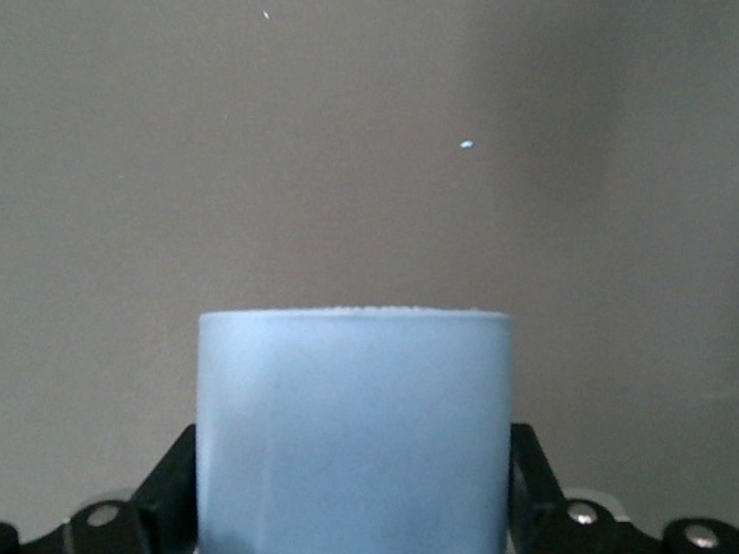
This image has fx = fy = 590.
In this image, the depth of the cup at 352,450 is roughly 4.2 inches.
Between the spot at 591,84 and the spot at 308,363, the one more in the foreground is the spot at 308,363.
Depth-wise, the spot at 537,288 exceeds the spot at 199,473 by 11.6 inches.
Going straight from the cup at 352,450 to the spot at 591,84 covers 14.3 inches.
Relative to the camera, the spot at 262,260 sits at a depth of 16.6 inches.
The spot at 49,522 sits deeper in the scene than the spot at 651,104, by 2.8 inches.
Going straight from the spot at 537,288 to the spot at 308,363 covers 13.4 inches.
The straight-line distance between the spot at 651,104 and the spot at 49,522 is 21.1 inches.
